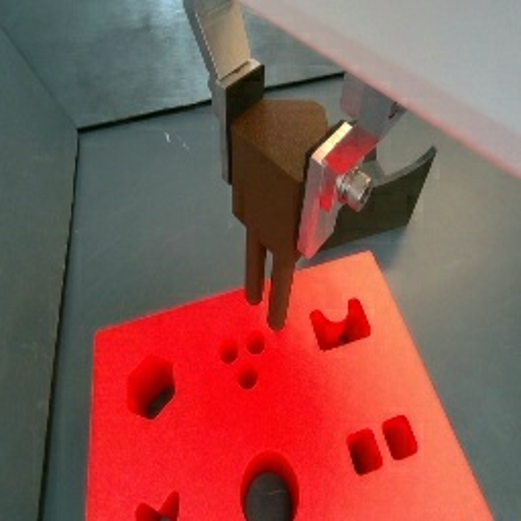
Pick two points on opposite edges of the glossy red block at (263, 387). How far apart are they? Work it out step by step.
Physical size ≈ 23.2 cm
Endpoints: (94, 387), (432, 387)
Apparent size = 432 - 94 = 338 px
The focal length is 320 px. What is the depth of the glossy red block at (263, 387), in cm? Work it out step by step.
Depth = focal length × physical size / apparent size = 320 × 23.2 / 338 = 22.0 cm
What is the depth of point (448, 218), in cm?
34.9
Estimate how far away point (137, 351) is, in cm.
23.2
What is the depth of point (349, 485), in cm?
18.9
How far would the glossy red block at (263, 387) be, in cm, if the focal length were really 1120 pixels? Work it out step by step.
Depth = focal length × physical size / apparent size = 1120 × 23.2 / 338 = 76.9 cm
